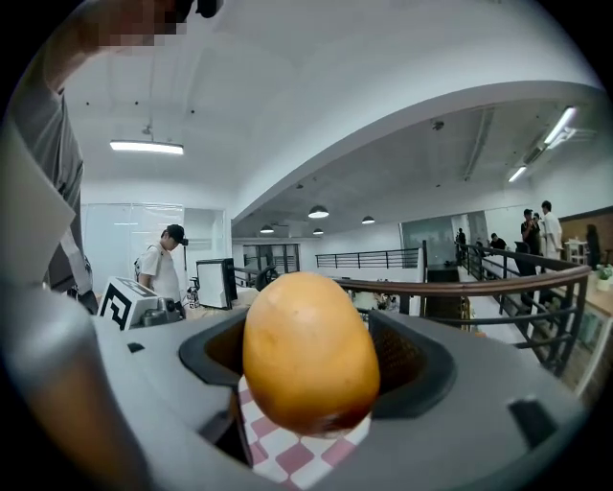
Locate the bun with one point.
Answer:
(308, 353)

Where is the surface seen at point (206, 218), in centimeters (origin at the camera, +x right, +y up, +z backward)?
(-245.4, 58.1, -294.3)

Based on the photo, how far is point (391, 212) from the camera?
5.463m

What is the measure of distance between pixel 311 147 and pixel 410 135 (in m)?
2.713

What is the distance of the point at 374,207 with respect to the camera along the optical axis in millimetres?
5894

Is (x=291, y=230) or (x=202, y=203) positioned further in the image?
(x=291, y=230)

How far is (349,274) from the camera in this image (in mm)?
7177

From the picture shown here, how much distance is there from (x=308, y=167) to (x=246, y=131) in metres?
2.114

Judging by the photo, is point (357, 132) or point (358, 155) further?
point (358, 155)

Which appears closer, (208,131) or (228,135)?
(208,131)

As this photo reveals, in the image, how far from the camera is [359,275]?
6806mm

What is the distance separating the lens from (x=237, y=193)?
3.040 m

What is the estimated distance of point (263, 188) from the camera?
6.539ft

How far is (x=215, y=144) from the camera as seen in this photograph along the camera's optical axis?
2.401 m

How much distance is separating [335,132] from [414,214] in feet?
17.550

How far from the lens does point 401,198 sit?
506.2 cm

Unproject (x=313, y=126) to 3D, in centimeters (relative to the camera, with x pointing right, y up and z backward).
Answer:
(2.9, 120.5, -125.5)

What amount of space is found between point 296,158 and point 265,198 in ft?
3.048
